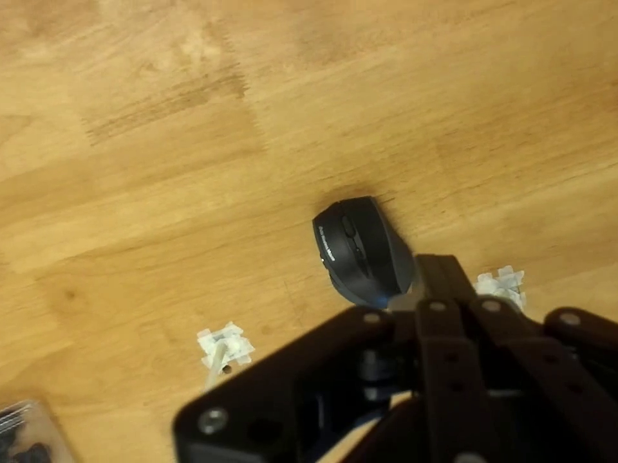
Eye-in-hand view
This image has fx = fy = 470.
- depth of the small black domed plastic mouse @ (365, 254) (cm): 37.2
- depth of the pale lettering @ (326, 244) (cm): 37.8
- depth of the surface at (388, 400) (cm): 12.4
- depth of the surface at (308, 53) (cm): 36.6
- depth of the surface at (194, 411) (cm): 9.0
